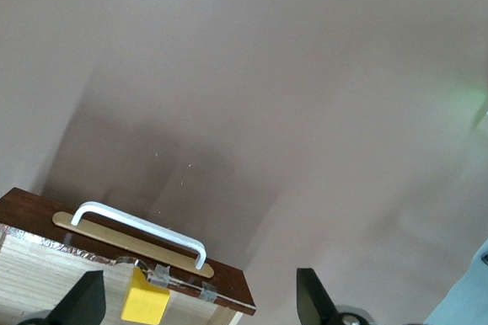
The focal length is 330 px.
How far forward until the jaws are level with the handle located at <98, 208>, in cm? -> 20.7 cm.
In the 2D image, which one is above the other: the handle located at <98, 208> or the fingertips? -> The handle located at <98, 208>.
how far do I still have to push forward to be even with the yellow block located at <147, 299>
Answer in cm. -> 21.6 cm.
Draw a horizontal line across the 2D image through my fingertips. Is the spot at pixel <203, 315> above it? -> No.
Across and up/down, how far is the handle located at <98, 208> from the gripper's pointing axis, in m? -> 0.129 m to the left and 0.023 m down.
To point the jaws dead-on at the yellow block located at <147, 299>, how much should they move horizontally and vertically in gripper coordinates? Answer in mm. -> 79 mm to the left and 139 mm down.
